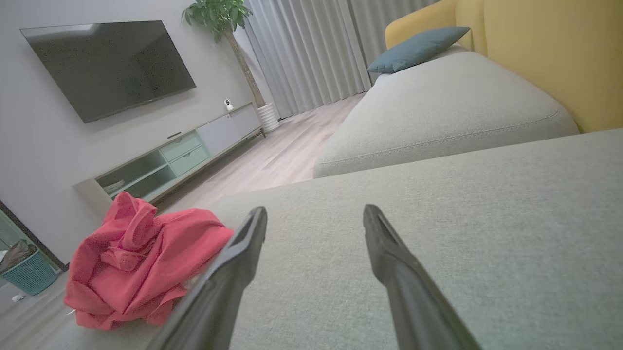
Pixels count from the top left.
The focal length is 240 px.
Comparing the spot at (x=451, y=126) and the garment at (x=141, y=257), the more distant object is the spot at (x=451, y=126).
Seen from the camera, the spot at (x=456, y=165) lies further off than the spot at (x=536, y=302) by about 6.6 inches.
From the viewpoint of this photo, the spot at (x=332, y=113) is 119.0 inches away.
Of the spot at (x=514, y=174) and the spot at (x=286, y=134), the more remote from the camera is the spot at (x=286, y=134).
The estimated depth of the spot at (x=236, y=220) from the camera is 16.0 inches.
